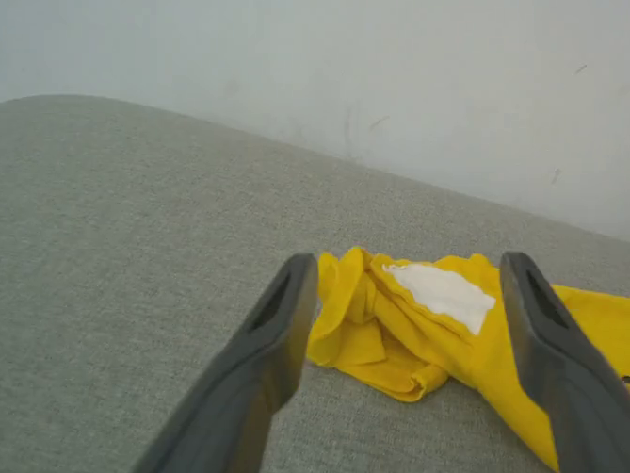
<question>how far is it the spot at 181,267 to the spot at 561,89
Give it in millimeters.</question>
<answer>Somewhere around 420 mm.</answer>
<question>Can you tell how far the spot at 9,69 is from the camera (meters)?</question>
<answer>The depth is 0.67 m.</answer>
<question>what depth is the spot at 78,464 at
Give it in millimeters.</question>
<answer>It's roughly 196 mm from the lens.</answer>
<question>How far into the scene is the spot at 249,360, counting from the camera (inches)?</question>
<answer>Approximately 3 in.</answer>
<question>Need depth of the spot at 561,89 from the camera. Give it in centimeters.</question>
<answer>Estimated at 46 cm.</answer>
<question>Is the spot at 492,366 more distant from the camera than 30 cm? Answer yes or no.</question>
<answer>No</answer>
